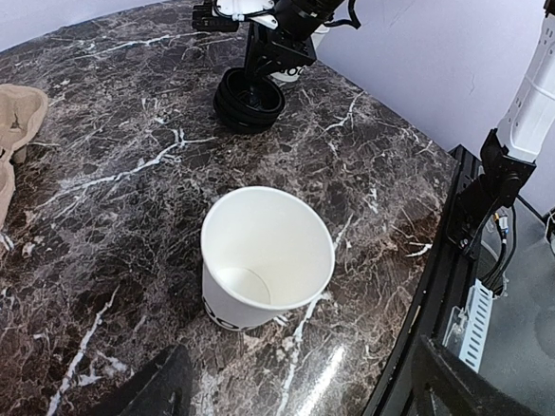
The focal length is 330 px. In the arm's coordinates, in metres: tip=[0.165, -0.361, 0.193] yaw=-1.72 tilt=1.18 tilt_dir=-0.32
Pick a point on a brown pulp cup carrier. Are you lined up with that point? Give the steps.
Brown pulp cup carrier: pixel (24, 104)
Going straight down, the gripper lands at: (218, 399)
Offset right in the image: about -0.284 m
Offset up in the image: about 0.238 m
Image right, in the arm's axes = (cos(yaw), sin(yaw)) = (cos(-1.72), sin(-1.72)) = (-0.149, -0.989)
Image up, in the arm's axes = (-sin(yaw), cos(yaw)) = (0.989, -0.149)
Move = offset right * image right + offset up * image up = -0.284 * (-0.149, -0.989) + 0.238 * (0.989, -0.149) = (0.278, 0.245) m
Target = tip + move = (0.165, -0.361) + (0.278, 0.245) = (0.443, -0.116) m
Length of the move = sqrt(0.278^2 + 0.245^2) = 0.371 m
Lined up (within 0.02 m)? 0.371 >= 0.02, so no
